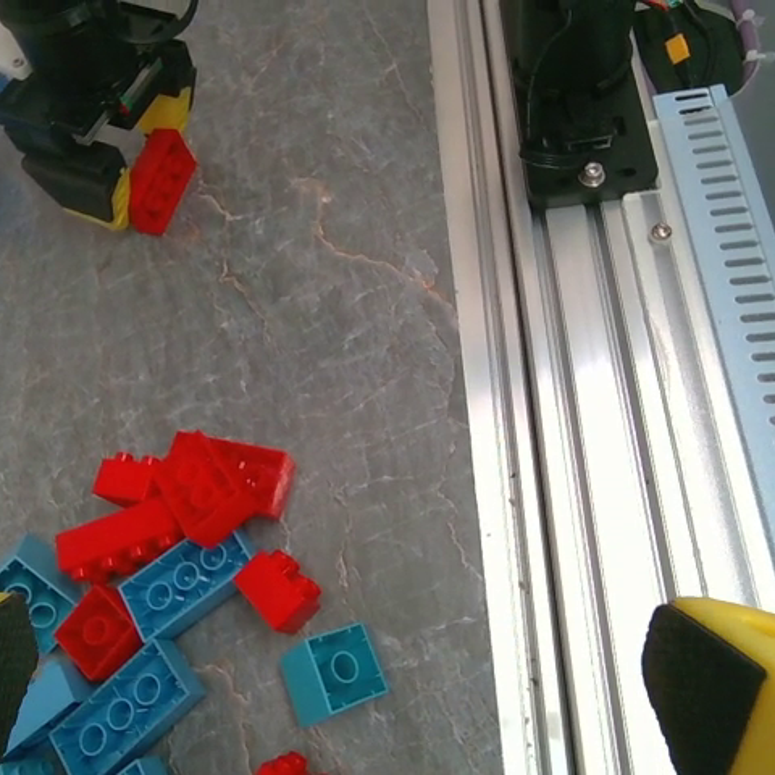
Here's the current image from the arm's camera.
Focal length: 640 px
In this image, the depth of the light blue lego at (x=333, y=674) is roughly 26.8 centimetres.
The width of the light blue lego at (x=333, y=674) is 4.1 centimetres.
